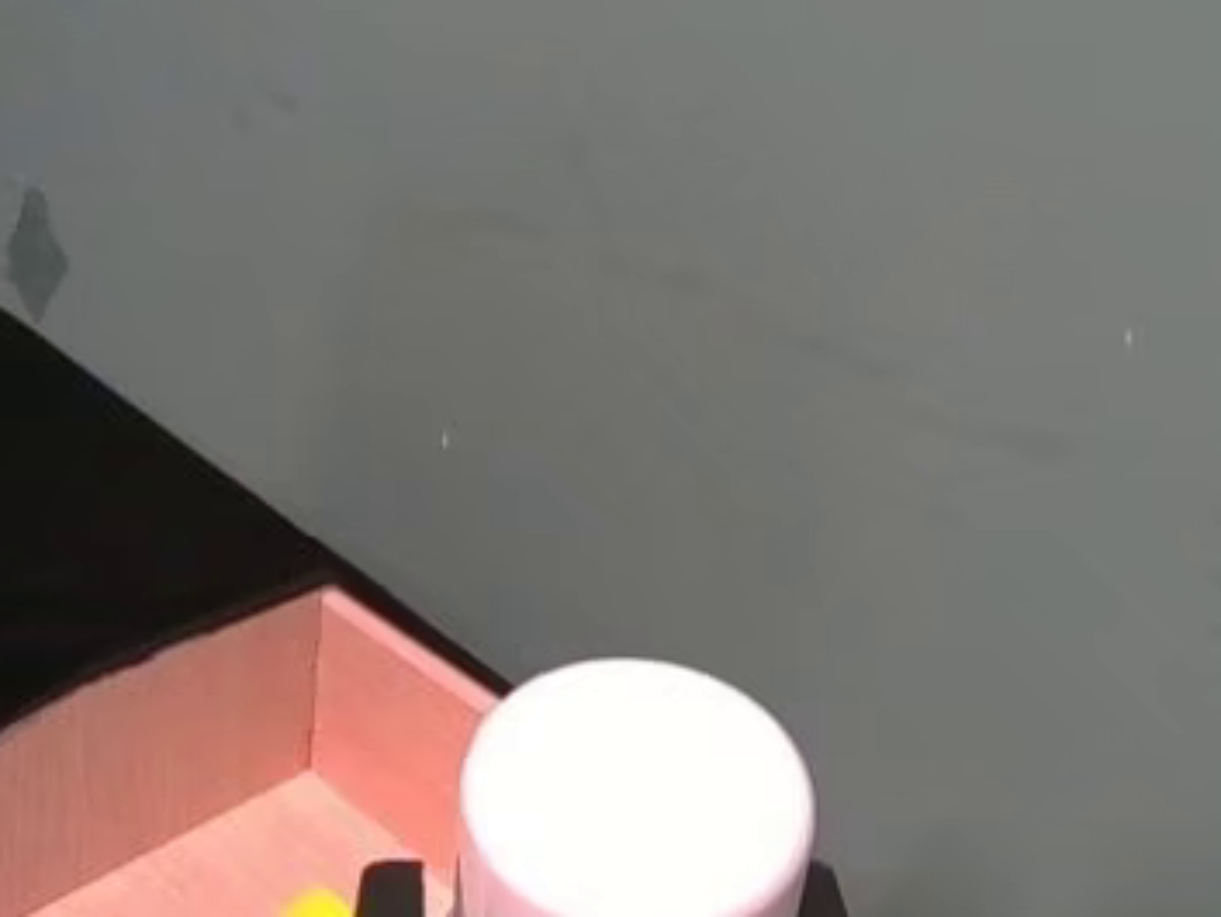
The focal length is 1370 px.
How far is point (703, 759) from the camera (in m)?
0.132
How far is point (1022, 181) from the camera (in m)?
0.345
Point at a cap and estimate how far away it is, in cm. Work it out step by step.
Position in the image: (631, 794)
Edges: (462, 862), (804, 874)
Span in the image = sqrt((804 - 462)^2 + (874 - 862)^2) = 342 px
Actual span: about 3.1 cm
Depth = focal length * actual span / span in the image = 1370 * 3.1 / 342 = 12.4 cm
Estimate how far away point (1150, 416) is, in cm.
33.7
